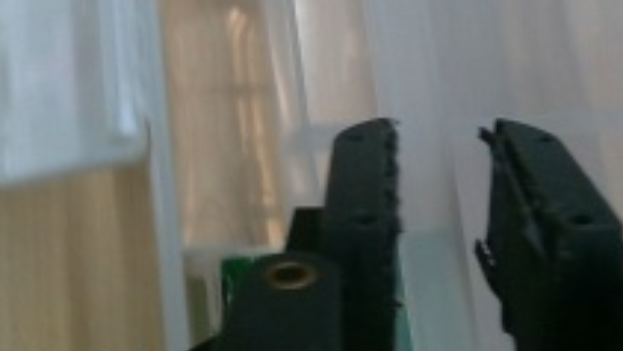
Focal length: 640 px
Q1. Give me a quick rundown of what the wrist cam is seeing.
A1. Two black gripper fingers reach up from the bottom of the frame over what look like clear or translucent plastic containers. A light wood-grain surface shows at the lower left, and there's something green partly hidden behind the left finger. The image is fairly blurry.

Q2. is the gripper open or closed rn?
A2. It's open, with a clear gap between the fingers.

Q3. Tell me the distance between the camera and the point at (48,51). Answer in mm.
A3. 194

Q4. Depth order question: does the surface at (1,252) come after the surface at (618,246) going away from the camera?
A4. Yes

